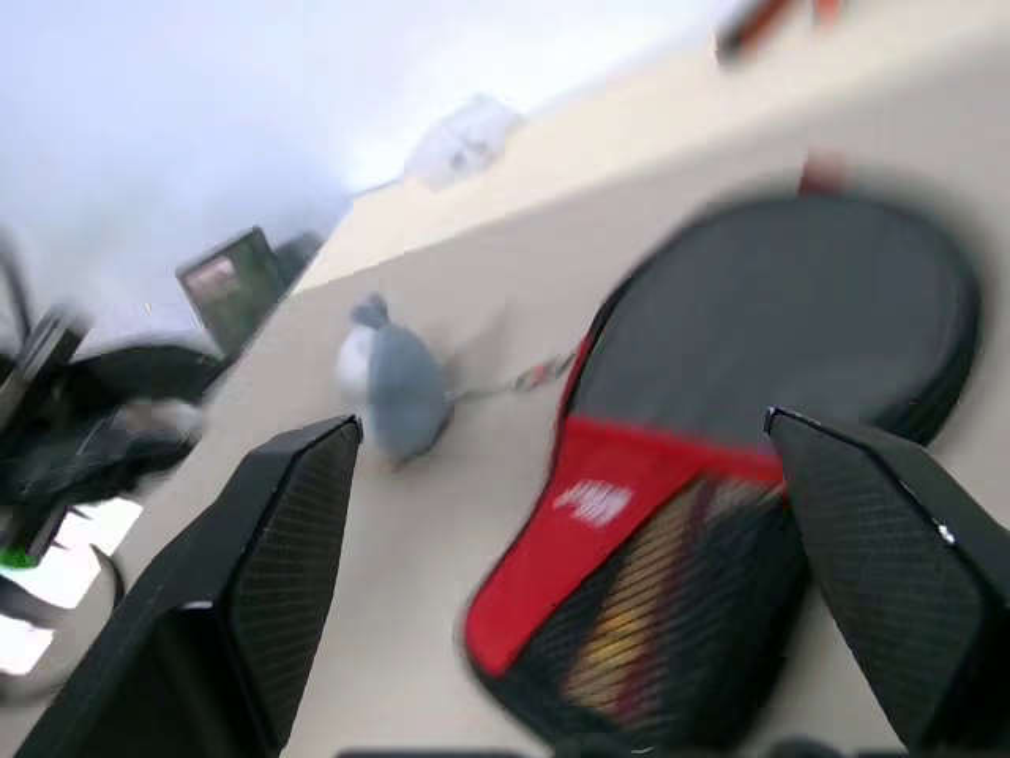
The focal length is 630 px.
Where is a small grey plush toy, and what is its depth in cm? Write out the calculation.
Position in the image: (387, 370)
Edge pixels: (355, 309), (427, 449)
Size in the image = sqrt((427 - 355)^2 + (449 - 309)^2) = 157 px
Real size ≈ 9.0 cm
Depth = focal length * real size / size in the image = 630 * 9.0 / 157 = 36.1 cm
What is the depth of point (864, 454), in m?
0.08
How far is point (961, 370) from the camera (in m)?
0.20
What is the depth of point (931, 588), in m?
0.07
